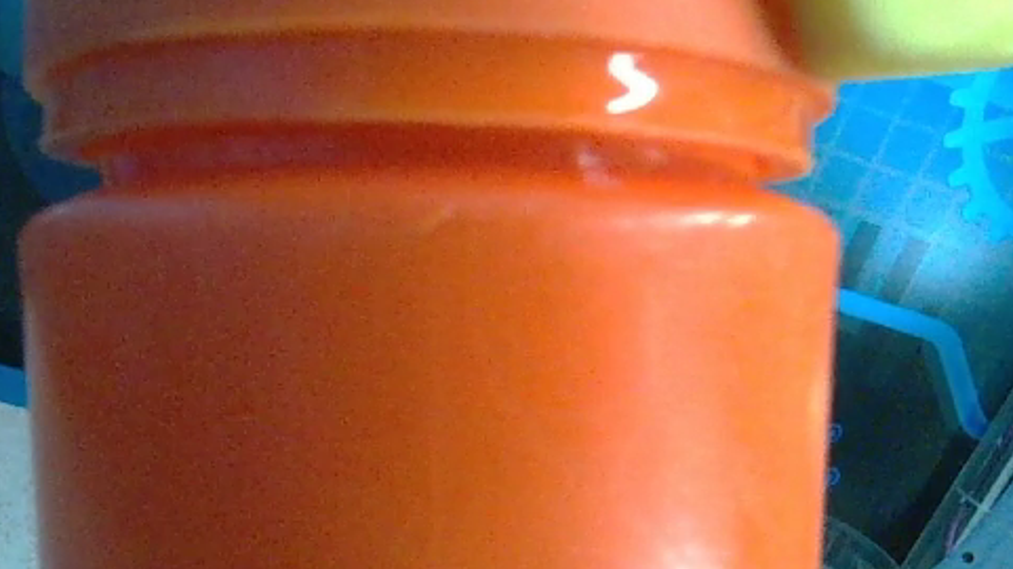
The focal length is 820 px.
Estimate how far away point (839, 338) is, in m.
0.65
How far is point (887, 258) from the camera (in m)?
0.63
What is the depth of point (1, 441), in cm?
54.1
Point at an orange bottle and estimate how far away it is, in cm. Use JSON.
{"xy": [430, 315], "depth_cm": 4.4}
